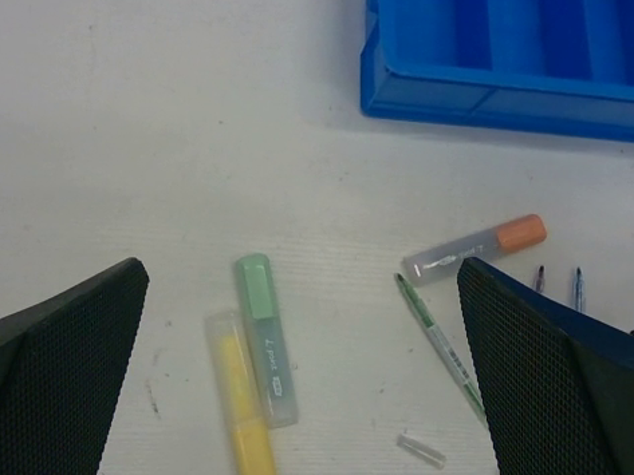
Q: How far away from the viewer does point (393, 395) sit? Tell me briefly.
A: In this image, the depth of point (393, 395) is roughly 14.9 inches.
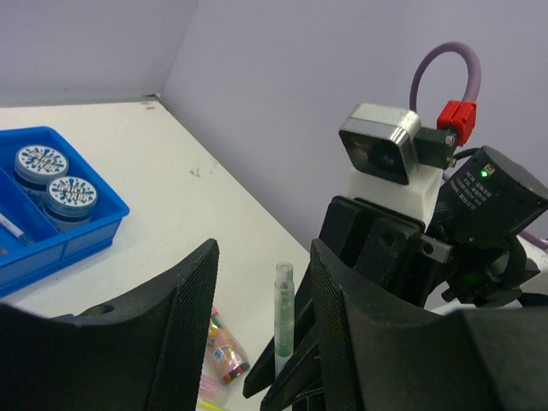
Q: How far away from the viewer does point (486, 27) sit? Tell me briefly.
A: In this image, the depth of point (486, 27) is roughly 21.9 inches.
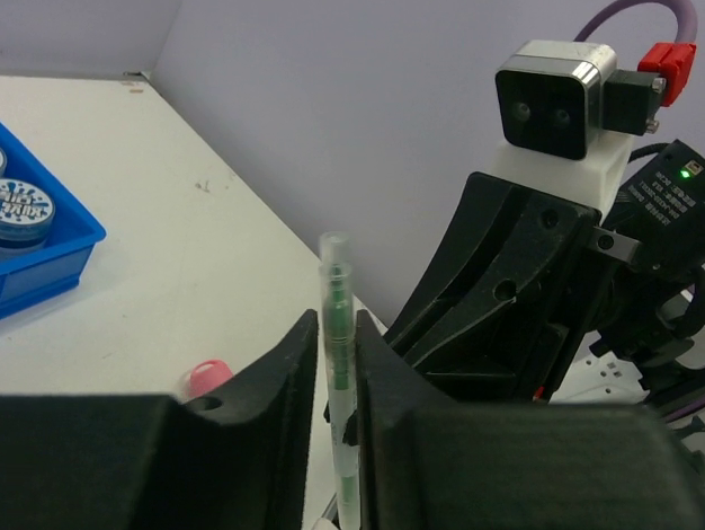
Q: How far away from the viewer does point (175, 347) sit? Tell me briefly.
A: In this image, the depth of point (175, 347) is roughly 19.3 inches.
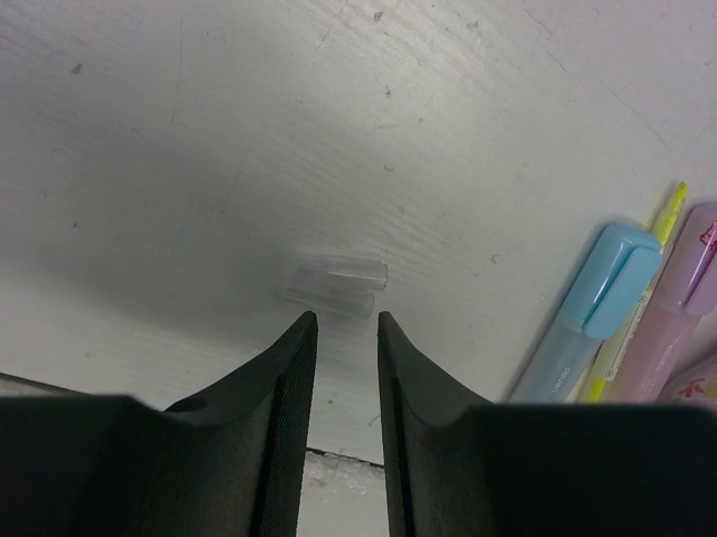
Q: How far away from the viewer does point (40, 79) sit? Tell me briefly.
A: In this image, the depth of point (40, 79) is roughly 4.5 inches.
